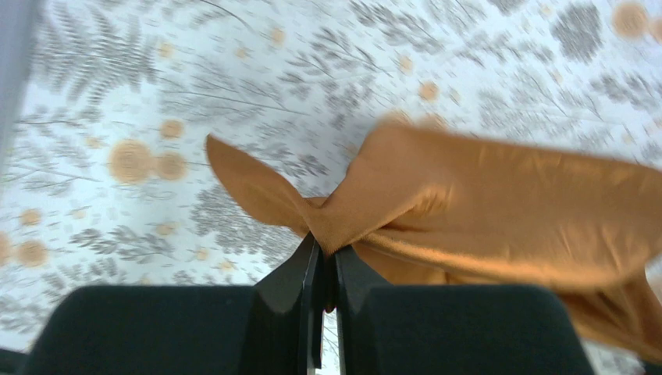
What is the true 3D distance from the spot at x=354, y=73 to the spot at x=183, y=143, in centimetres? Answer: Close to 19.4 cm.
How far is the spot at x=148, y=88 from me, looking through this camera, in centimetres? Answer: I'd say 34.4 cm.
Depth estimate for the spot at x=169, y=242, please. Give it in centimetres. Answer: That's 35.5 cm.
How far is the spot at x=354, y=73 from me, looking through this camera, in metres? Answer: Approximately 0.354 m.
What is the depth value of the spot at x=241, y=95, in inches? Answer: Roughly 13.8 in from the viewpoint.
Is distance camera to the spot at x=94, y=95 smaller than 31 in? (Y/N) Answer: Y.
